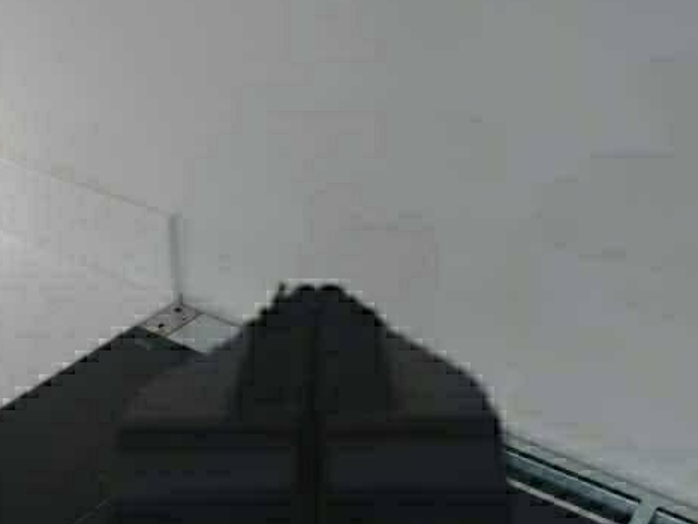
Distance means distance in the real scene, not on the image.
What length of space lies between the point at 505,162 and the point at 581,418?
0.709 ft

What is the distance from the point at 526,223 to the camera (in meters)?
0.72

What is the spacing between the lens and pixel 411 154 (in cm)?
75.6

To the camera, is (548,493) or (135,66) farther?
(135,66)

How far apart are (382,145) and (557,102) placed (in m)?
0.16

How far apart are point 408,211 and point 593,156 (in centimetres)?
16.8

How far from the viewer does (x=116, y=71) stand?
91.0cm

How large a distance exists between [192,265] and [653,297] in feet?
1.51

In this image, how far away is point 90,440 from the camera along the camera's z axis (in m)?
0.79

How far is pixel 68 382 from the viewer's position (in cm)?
85.8

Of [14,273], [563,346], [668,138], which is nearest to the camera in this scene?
[668,138]

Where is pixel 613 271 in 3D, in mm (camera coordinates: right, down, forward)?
(192, 7, 696)

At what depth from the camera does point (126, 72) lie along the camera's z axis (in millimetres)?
901

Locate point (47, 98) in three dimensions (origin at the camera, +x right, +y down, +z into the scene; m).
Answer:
(-0.308, -0.168, 0.982)

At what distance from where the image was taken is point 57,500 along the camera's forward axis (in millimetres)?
726

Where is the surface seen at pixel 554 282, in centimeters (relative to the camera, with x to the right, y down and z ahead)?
(15.6, 1.5, 72.8)

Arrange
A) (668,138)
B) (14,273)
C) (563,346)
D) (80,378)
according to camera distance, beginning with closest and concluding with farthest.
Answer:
(668,138) → (563,346) → (80,378) → (14,273)

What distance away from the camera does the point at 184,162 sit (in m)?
0.90

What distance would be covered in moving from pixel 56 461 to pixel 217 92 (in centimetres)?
34.0

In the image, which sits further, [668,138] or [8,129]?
[8,129]

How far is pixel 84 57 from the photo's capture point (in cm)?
92.7

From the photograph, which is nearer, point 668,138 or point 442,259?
point 668,138

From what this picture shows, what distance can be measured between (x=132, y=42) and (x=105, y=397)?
1.061 ft
